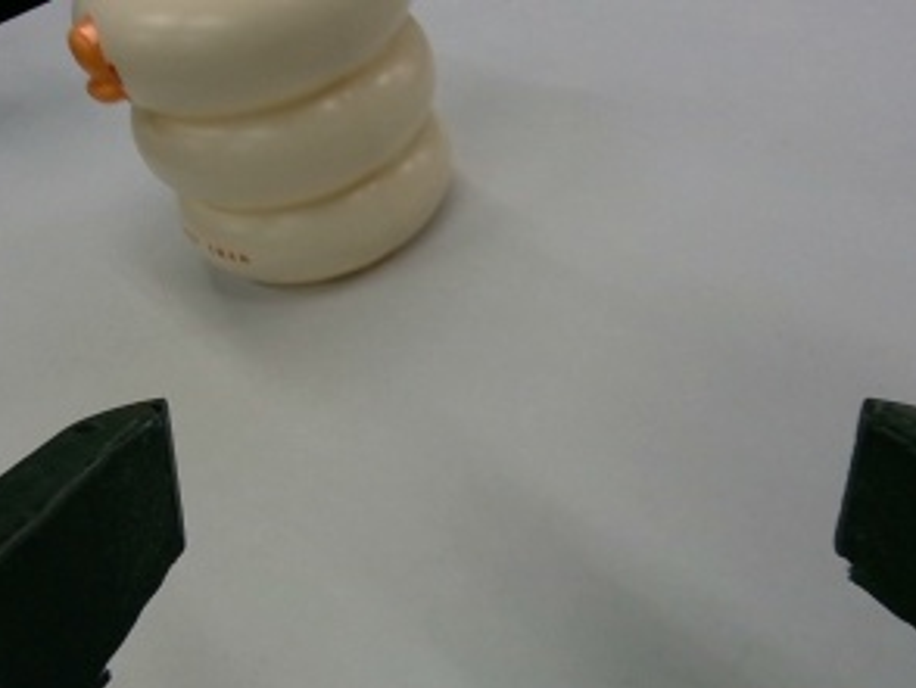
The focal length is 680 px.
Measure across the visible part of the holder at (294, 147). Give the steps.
True span ≈ 10.0 cm
Edges: (135, 141), (443, 141)
Apparent span = 443 − 135 = 308 px
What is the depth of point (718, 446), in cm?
17.2
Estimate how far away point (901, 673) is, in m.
0.133
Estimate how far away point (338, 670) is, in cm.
15.2
